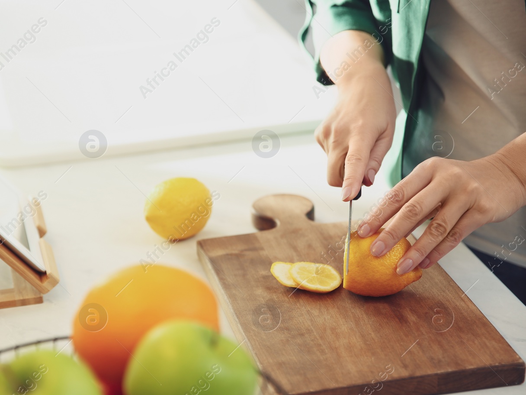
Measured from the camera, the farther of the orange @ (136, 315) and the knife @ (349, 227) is the knife.
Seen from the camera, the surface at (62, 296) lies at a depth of 0.873 m.
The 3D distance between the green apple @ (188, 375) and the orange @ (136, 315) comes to 0.059 m.
